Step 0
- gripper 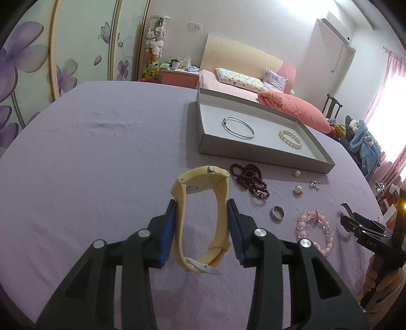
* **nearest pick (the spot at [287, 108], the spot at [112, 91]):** the spot at [112, 91]
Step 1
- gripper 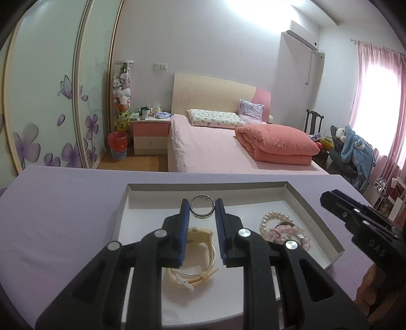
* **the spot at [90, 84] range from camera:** 110.1 centimeters
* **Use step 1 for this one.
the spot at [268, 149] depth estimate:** 109.2 centimeters
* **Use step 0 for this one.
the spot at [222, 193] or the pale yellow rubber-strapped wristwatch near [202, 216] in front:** the spot at [222, 193]
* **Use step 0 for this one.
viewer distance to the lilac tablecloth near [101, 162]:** 17.5 centimeters
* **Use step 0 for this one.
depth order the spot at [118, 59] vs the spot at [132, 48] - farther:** the spot at [132, 48]
